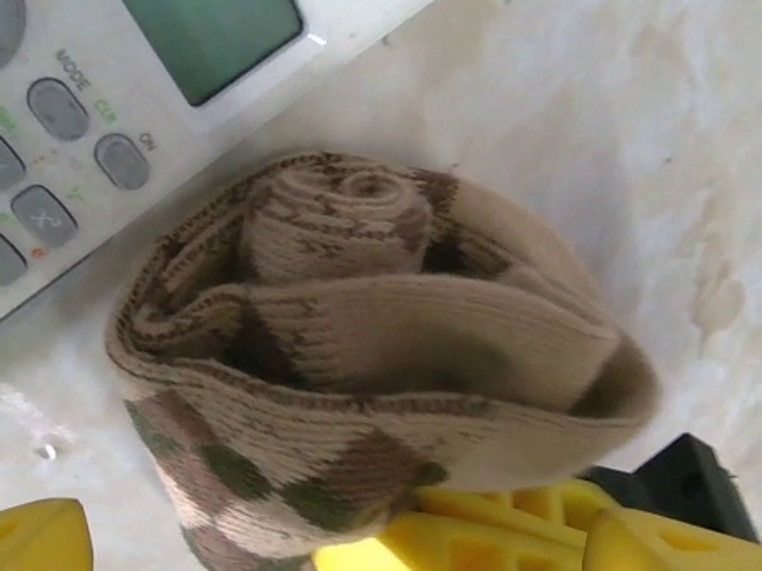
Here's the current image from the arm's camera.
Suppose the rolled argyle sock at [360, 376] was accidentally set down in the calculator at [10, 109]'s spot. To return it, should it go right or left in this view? right
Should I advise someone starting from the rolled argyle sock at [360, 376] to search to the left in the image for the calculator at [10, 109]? yes
